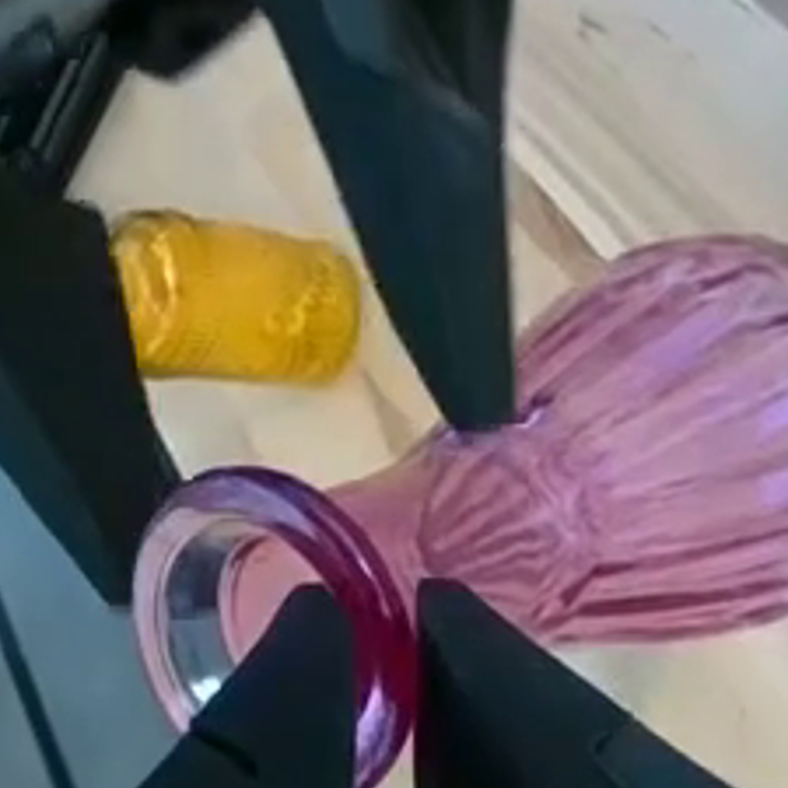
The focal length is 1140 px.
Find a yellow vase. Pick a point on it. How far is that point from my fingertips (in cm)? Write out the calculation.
Where the fingertips would meet: pixel (382, 634), depth: about 10.9 cm
Yellow vase: pixel (236, 292), depth: about 43.5 cm
Forward = object depth - fingertip depth = 43.5 - 10.9 = 32.6 cm
Right of the fingertips: about -2.4 cm
Down from the fingertips: about -7.5 cm
Distance = sqrt(forward^2 + right^2 + down^2) = sqrt(32.6^2 + (-2.4)^2 + (-7.5)^2) = 33.5 cm
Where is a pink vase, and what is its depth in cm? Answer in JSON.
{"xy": [688, 495], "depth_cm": 13.8}
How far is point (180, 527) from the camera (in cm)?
12.0
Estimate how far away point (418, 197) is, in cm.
11.7
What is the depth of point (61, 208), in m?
0.182
